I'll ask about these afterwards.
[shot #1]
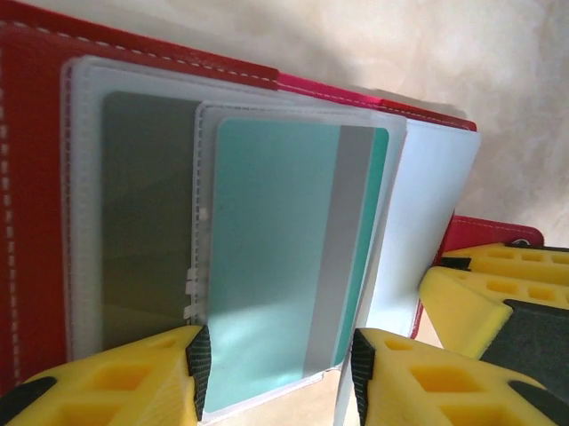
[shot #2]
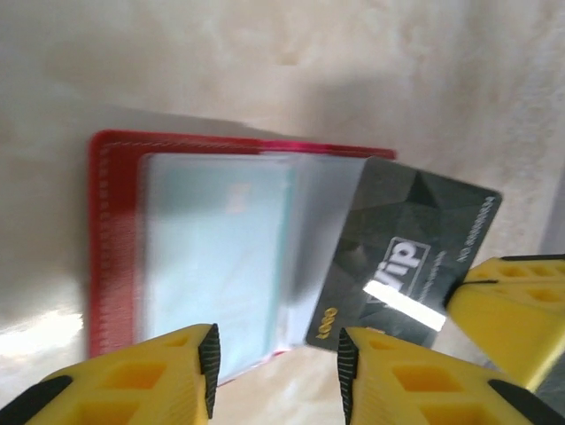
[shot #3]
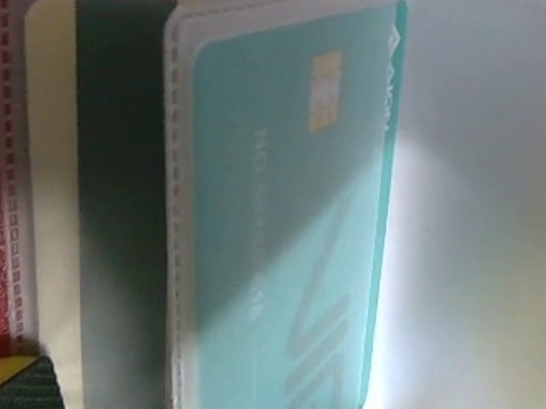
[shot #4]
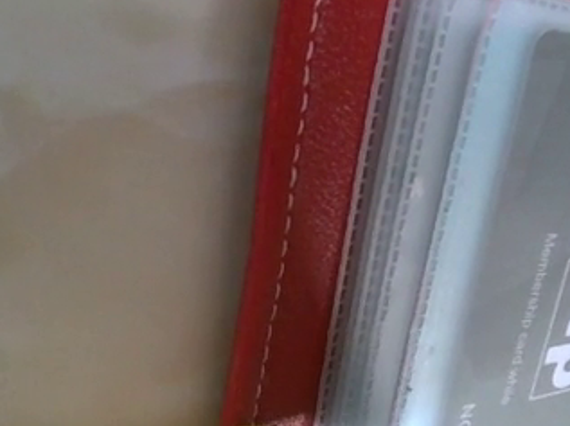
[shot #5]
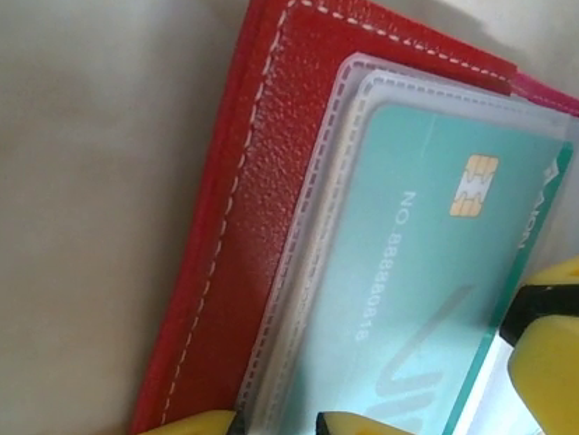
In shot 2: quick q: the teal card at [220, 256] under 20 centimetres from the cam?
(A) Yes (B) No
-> (A)
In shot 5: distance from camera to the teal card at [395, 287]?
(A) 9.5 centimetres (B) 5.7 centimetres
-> (A)
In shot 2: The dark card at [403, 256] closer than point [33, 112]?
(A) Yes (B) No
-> (B)
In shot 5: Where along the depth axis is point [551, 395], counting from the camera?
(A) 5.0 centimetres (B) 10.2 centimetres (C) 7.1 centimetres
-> (B)
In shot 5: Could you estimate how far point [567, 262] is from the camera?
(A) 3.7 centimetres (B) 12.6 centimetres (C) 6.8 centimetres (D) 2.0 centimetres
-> (B)
